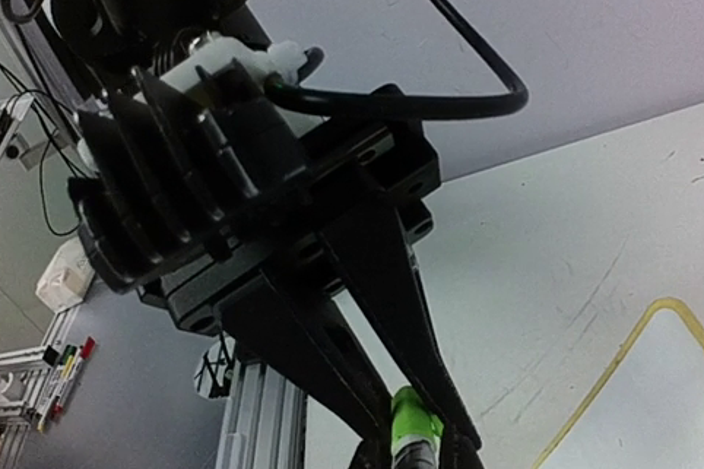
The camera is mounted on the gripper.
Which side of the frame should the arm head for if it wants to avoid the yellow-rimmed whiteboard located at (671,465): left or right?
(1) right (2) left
2
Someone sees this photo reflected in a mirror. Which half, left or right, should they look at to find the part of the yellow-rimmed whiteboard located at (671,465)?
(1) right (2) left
2
